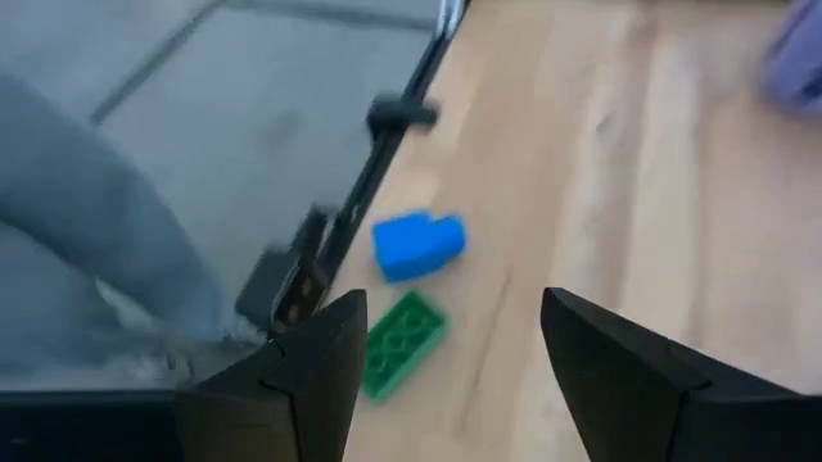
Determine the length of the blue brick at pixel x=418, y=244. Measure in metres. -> 0.060
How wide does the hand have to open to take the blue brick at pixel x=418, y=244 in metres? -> 0.041
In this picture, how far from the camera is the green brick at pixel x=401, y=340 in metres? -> 0.240
